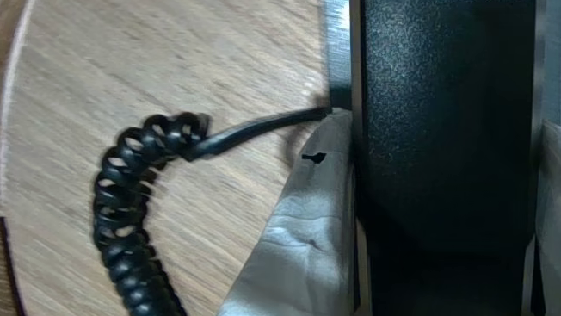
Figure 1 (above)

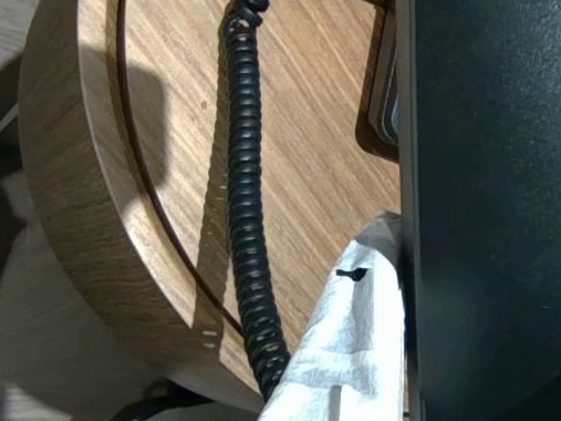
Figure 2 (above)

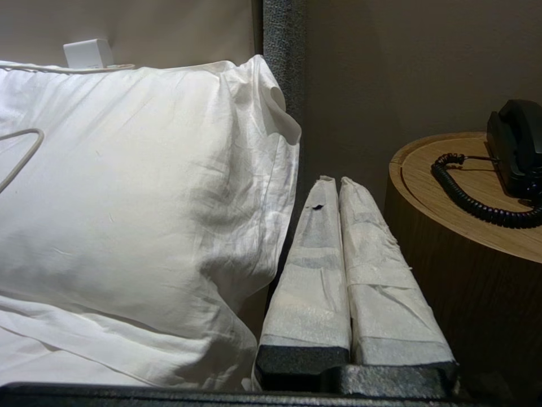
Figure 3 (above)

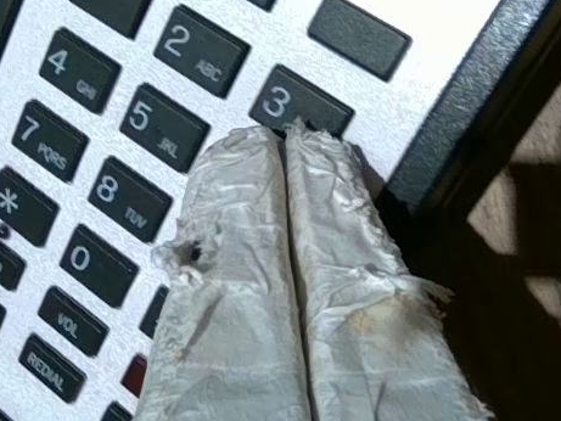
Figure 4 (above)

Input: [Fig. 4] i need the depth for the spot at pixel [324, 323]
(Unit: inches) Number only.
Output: 3.4
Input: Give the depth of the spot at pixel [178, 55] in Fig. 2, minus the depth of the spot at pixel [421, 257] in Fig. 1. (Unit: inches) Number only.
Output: 9.2
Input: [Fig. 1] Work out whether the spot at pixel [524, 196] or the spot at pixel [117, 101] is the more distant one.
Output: spot at pixel [117, 101]
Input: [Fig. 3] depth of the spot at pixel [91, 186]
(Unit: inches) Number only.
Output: 13.4
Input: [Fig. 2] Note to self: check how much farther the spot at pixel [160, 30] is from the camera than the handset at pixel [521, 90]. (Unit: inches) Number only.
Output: 9.6
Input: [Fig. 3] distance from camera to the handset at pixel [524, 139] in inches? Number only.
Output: 17.7
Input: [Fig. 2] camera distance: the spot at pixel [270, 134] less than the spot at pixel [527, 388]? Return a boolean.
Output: False
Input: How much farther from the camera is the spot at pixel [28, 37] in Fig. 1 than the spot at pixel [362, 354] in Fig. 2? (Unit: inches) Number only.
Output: 4.9
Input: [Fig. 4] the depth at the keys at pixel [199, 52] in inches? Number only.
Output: 5.0
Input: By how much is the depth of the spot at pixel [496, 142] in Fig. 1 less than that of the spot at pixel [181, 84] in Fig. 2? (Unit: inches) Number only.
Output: 9.5
